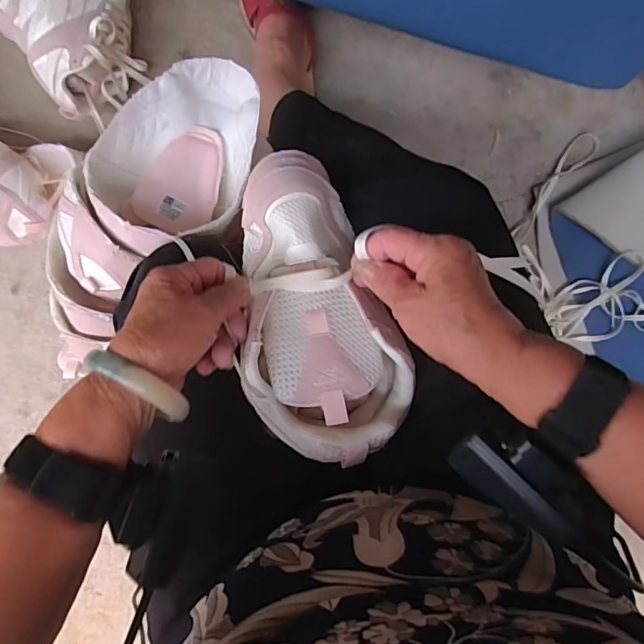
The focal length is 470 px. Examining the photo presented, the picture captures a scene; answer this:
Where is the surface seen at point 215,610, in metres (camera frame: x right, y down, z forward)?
(-0.066, 0.178, 0.292)

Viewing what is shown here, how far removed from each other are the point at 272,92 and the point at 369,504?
0.491 meters

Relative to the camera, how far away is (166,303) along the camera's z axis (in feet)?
0.913

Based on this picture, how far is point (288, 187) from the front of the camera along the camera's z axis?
0.361 meters

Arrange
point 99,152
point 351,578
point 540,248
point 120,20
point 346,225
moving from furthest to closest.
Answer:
point 540,248 → point 120,20 → point 99,152 → point 346,225 → point 351,578

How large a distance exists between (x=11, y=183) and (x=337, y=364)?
546 millimetres

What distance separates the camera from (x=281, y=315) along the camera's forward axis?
337 mm

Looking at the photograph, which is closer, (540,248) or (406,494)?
(406,494)

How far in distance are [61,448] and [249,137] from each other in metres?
0.340

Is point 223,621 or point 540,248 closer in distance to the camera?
point 223,621

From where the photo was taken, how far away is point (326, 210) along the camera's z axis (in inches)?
14.73

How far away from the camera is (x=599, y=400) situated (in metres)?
0.232

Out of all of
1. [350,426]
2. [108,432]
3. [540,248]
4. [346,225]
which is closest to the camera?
[108,432]

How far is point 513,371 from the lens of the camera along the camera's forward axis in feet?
0.835

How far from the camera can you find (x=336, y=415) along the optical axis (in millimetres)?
323

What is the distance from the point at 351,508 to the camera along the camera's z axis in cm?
32.3

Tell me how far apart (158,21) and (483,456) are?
2.495 feet

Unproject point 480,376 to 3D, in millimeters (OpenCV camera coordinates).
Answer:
(89, 31, 267)

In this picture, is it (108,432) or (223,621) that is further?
(223,621)

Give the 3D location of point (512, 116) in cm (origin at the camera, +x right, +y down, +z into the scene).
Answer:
(28.3, -30.5, 70.4)

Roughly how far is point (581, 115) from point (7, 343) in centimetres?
96.1

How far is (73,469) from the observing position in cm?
23.4

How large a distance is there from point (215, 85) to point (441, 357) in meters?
0.397
